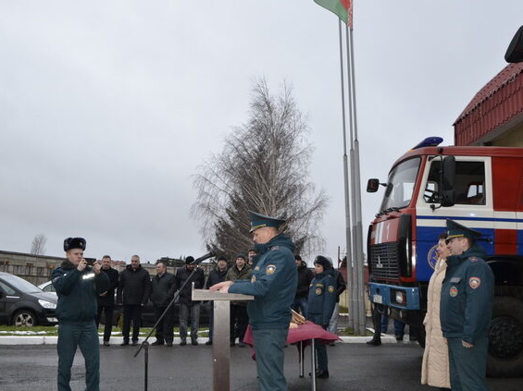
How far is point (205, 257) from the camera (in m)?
5.035
